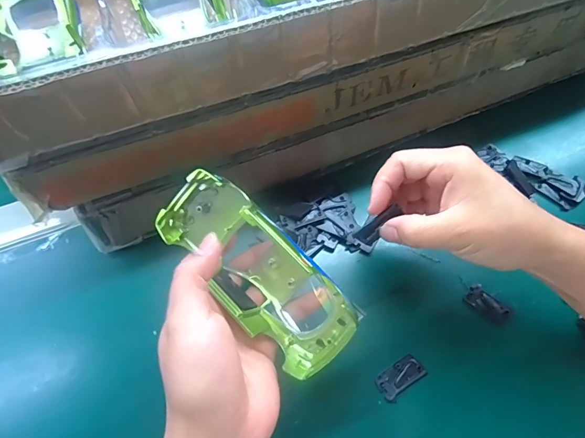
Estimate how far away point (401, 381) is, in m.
0.267
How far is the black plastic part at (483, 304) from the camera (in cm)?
29.8
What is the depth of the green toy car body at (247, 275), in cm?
24.2
